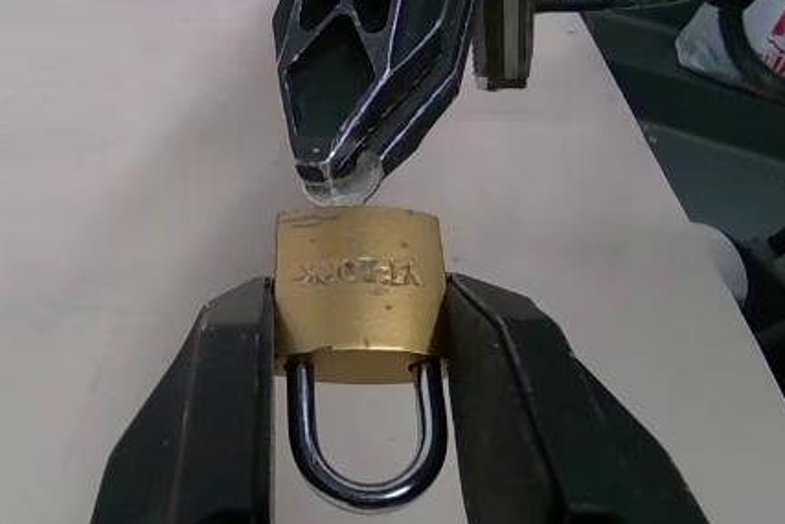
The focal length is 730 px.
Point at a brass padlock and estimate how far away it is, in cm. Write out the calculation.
Pixel: (359, 271)
Edges: (360, 206), (360, 510)
Apparent size = 510 - 206 = 304 px
Real size ≈ 4.1 cm
Depth = focal length × real size / apparent size = 730 × 4.1 / 304 = 9.8 cm
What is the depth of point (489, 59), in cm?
16.0
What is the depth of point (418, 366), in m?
0.098
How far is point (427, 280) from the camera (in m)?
0.099
